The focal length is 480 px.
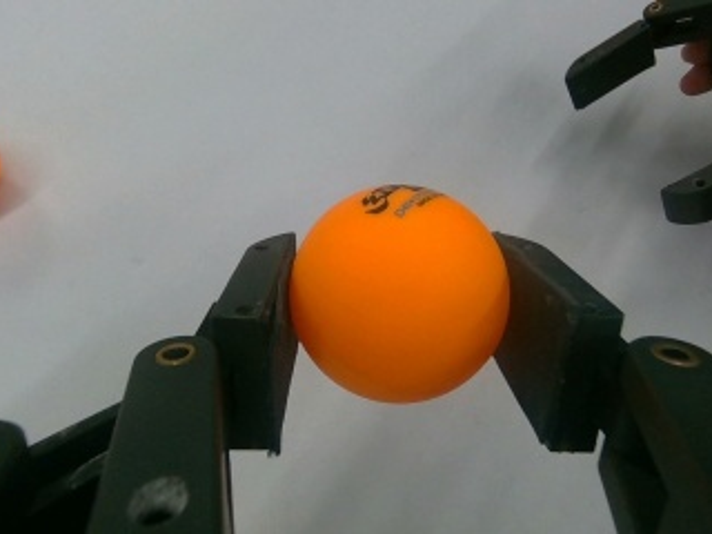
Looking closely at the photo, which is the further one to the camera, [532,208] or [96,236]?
[532,208]

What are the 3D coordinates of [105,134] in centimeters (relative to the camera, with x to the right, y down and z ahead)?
(-11.8, -6.2, 22.3)

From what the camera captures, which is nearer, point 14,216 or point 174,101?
point 14,216

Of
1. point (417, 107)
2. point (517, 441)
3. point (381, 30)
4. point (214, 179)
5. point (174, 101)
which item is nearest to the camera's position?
point (517, 441)

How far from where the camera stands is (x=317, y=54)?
27.3 cm

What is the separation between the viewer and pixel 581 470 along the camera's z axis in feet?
0.579

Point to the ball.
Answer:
(394, 294)

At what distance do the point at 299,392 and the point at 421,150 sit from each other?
0.138 meters

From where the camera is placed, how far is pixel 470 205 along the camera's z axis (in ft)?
0.764

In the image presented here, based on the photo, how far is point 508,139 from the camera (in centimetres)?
26.0

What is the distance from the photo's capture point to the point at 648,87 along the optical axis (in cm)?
29.9

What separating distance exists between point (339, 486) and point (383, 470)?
0.016 metres

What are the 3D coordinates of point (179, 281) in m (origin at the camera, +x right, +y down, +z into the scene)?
(-0.071, 0.006, 0.191)

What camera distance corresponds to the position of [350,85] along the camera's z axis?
0.264 metres

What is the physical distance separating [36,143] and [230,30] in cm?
12.3

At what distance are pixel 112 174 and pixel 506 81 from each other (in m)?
0.220

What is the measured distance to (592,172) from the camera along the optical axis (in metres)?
0.256

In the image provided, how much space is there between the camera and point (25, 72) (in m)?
0.236
